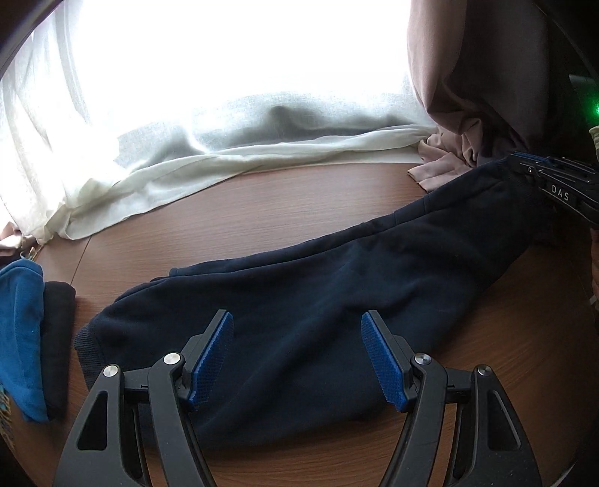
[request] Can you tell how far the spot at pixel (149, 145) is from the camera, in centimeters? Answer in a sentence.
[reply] In this image, the depth of the spot at pixel (149, 145) is roughly 35.1 cm.
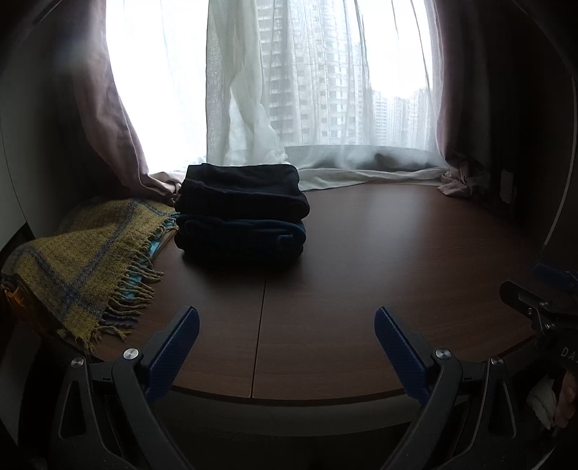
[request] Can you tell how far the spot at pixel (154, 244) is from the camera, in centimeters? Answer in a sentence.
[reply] In this image, the depth of the spot at pixel (154, 244) is roughly 49.4 cm.
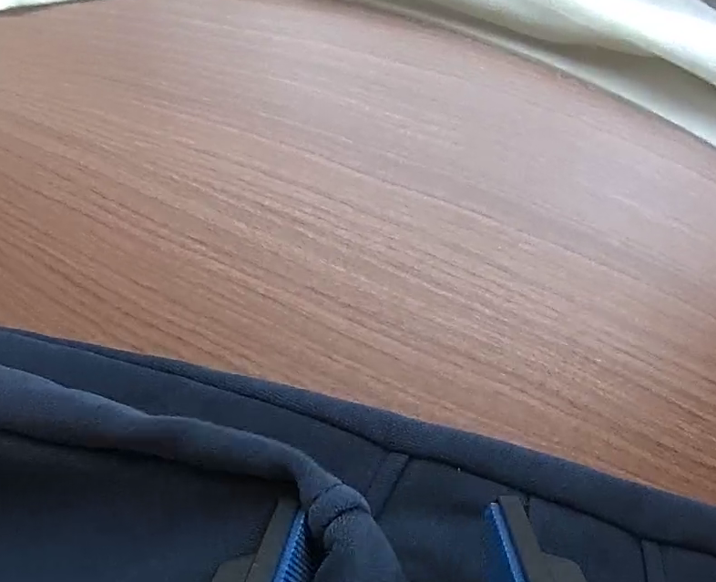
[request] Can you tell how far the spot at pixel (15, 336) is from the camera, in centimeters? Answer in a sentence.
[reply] In this image, the depth of the spot at pixel (15, 336) is roughly 16.9 cm.
